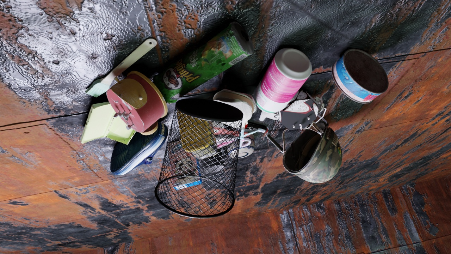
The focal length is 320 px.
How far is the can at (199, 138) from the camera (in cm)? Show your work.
Endpoints: (178, 111), (216, 153)
Real span ≈ 15.3 cm
Span in pixels = √((216 − 178)² + (153 − 111)²) = 57 px
Distance from the camera = focal length × real span ÷ span in pixels = 320 × 15.3 ÷ 57 = 85.9 cm
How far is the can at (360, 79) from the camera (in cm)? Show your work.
Endpoints: (345, 51), (384, 91)
Real span ≈ 13.4 cm
Span in pixels = √((384 − 345)² + (91 − 51)²) = 56 px
Distance from the camera = focal length × real span ÷ span in pixels = 320 × 13.4 ÷ 56 = 76.6 cm
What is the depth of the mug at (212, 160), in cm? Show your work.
Endpoints: (199, 166), (228, 154)
Real span ≈ 10.6 cm
Span in pixels = √((228 − 199)² + (166 − 154)²) = 31 px
Distance from the camera = focal length × real span ÷ span in pixels = 320 × 10.6 ÷ 31 = 109.4 cm
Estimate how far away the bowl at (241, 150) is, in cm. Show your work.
Endpoints: (228, 153), (254, 140)
Real span ≈ 10.2 cm
Span in pixels = √((254 − 228)² + (153 − 140)²) = 29 px
Distance from the camera = focal length × real span ÷ span in pixels = 320 × 10.2 ÷ 29 = 112.6 cm
